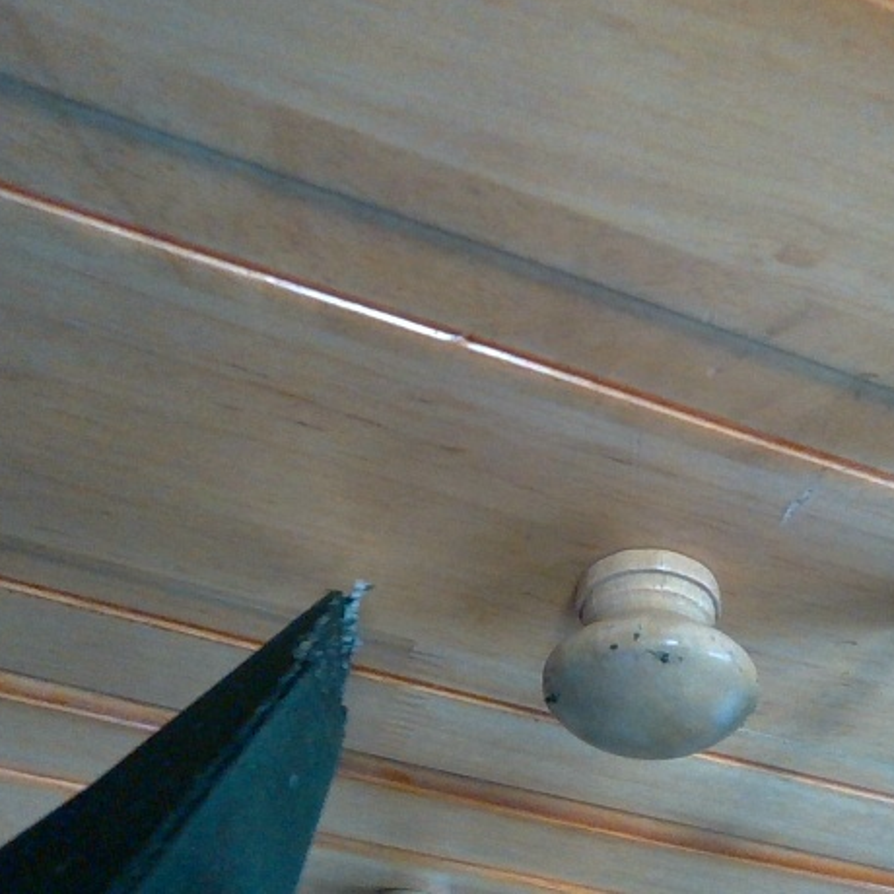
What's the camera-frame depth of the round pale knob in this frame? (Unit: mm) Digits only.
86
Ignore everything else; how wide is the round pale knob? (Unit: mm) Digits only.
23
